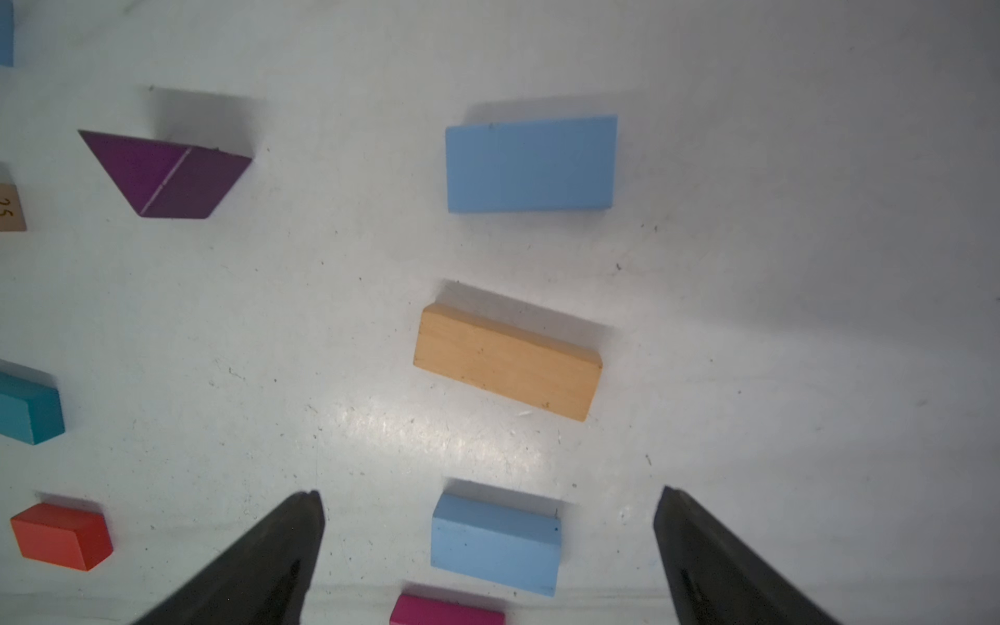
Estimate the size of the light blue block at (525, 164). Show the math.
Physical size ≈ 6.1 cm
Edges: (446, 167), (615, 162)
Size in pixels = √((615 - 446)² + (167 - 162)²) = 169 px
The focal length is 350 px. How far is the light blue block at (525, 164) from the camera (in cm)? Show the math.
Depth = focal length · physical size / size in pixels = 350 · 6.1 / 169 = 12.6 cm
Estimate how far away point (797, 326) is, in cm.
13.4
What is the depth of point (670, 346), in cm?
14.4
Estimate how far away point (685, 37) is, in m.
0.123
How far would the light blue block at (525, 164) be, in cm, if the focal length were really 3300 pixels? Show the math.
Depth = focal length · physical size / size in pixels = 3300 · 6.1 / 169 = 119.1 cm
